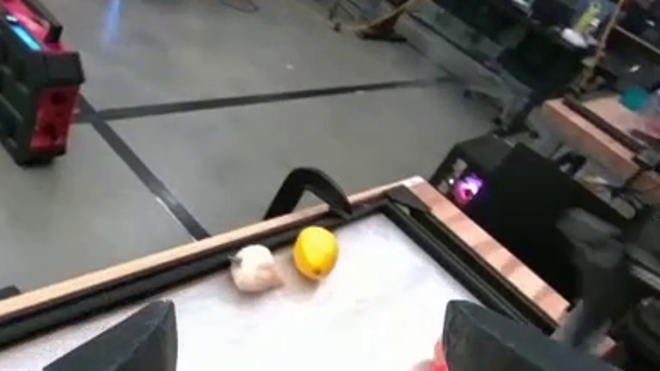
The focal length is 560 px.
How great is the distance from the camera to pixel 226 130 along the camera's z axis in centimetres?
274.1

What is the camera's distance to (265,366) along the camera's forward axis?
19.98 inches

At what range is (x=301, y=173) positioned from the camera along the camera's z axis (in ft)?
2.520

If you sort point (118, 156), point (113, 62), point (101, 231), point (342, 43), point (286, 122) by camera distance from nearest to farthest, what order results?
point (101, 231)
point (118, 156)
point (113, 62)
point (286, 122)
point (342, 43)

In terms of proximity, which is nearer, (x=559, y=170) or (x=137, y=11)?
(x=559, y=170)

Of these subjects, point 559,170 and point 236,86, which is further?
point 236,86

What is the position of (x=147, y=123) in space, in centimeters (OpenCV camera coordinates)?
(-82.8, -27.9, 245.5)

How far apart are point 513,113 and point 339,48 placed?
1.626 m

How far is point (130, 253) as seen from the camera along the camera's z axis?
175.6cm

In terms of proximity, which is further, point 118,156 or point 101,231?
point 118,156

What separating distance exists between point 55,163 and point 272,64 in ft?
6.673

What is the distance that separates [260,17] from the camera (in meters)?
4.358

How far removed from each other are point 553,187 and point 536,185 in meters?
0.054

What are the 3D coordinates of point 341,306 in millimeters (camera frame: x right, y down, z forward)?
(11, 140, 633)

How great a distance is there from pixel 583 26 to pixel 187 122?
2996 mm

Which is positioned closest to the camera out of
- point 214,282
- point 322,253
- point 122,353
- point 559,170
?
point 122,353

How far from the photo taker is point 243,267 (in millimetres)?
559

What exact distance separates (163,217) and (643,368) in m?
1.789

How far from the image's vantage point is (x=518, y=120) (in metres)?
4.710

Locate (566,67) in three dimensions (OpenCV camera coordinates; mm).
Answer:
(1775, -884, 4550)

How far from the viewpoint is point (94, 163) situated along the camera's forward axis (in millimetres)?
2047

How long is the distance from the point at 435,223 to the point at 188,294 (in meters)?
0.452

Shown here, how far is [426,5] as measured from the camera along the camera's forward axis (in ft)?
17.970
